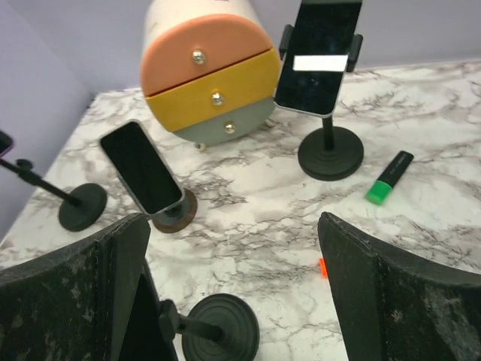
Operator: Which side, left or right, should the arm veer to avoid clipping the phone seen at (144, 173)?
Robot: Right.
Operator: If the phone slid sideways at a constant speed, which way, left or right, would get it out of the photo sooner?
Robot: Left.
